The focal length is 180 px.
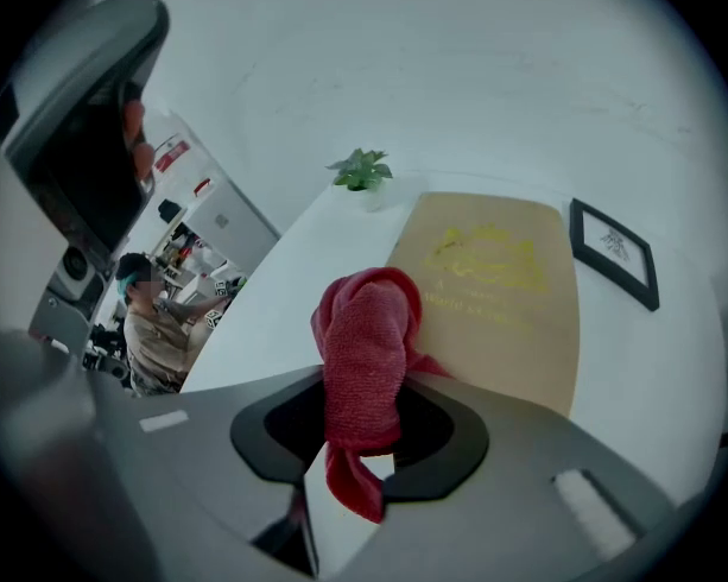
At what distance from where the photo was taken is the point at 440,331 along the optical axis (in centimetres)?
11.4

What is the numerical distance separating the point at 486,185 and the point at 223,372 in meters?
0.466

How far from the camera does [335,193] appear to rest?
322 mm

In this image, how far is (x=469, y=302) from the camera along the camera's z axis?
4.53 inches

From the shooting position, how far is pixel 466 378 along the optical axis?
3.73 inches

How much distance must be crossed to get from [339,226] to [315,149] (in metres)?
0.247

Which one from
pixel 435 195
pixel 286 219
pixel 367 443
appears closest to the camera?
pixel 367 443

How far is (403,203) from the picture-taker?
250mm

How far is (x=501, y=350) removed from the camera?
0.306 ft

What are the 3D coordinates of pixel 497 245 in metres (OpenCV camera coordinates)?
(0.110, -0.037, 0.126)

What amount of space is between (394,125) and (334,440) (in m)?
0.381

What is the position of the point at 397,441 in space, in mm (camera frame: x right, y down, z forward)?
(16, 74, 74)

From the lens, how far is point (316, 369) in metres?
0.093

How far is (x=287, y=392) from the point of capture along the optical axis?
2.77 inches

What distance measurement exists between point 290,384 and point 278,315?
0.517 ft

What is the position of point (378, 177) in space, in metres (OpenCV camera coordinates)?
(0.018, -0.142, 0.201)

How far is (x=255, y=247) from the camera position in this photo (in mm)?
890

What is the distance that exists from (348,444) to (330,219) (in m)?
0.290

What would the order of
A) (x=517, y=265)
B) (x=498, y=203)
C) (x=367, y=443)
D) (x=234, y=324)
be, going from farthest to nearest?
(x=234, y=324) > (x=498, y=203) > (x=517, y=265) > (x=367, y=443)

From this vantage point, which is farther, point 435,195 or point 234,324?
point 234,324

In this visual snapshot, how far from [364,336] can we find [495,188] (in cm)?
29.4

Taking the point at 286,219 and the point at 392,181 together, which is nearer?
the point at 392,181

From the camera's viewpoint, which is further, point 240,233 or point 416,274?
point 240,233
